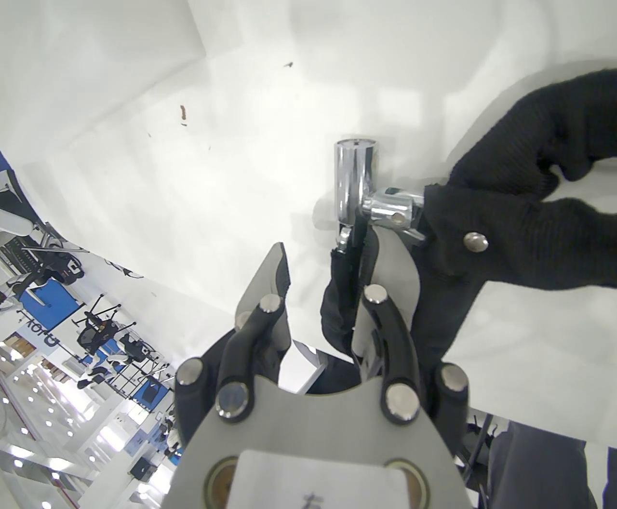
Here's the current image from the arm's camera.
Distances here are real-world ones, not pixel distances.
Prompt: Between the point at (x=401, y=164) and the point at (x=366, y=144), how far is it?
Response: about 0.7 in

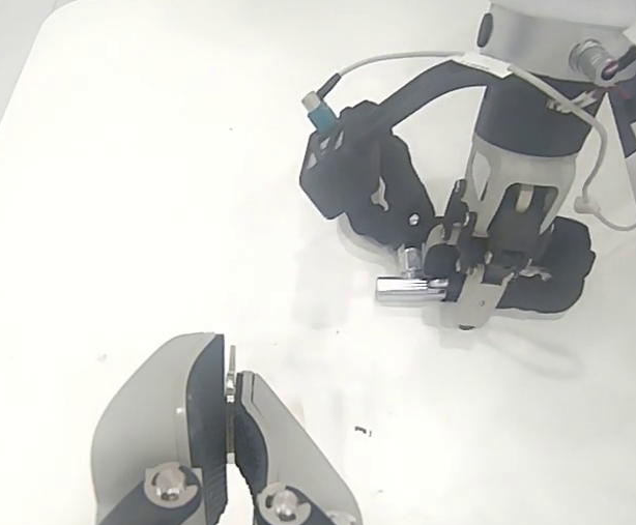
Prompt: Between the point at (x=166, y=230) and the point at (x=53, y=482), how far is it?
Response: about 9.2 in

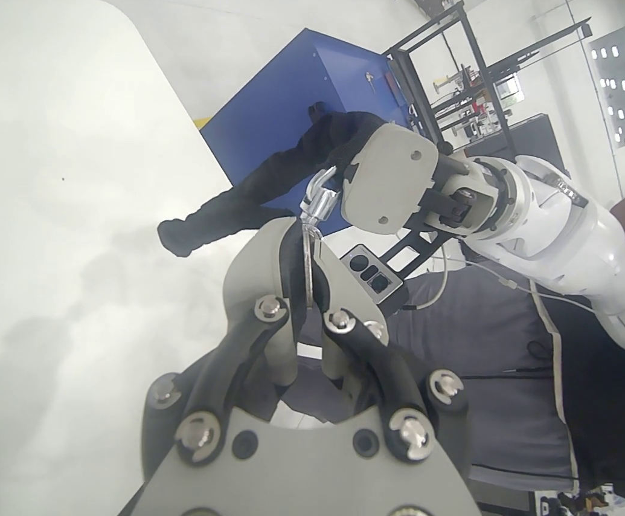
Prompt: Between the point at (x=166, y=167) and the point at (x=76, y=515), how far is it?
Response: about 17.1 in

